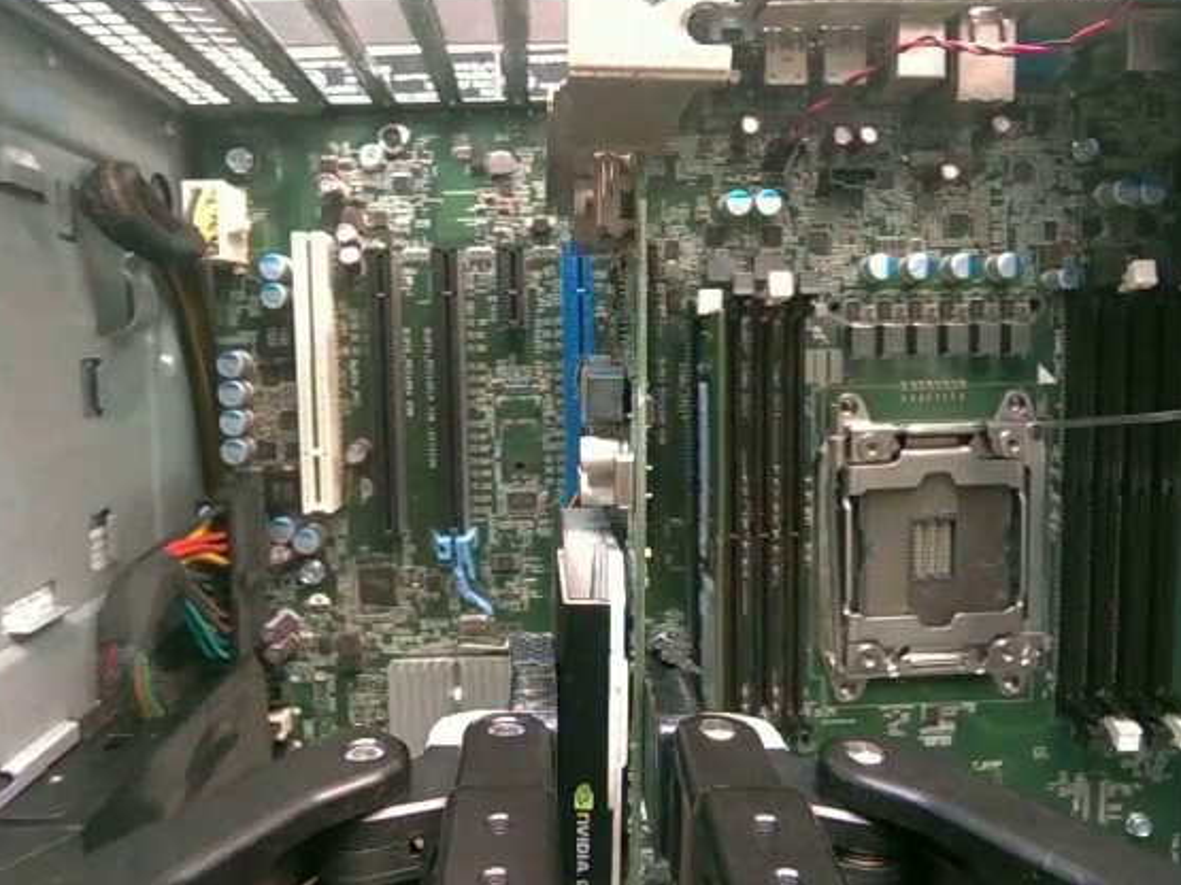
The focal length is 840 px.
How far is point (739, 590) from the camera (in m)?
0.270
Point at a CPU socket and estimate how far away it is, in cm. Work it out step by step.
Pixel: (930, 590)
Endpoints: (928, 424), (935, 675)
Size in pixels = sqrt((935 - 928)^2 + (675 - 424)^2) = 251 px
True size ≈ 8.3 cm
Distance = focal length * true size / size in pixels = 840 * 8.3 / 251 = 27.8 cm
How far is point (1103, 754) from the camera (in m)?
0.283
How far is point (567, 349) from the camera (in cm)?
26.5
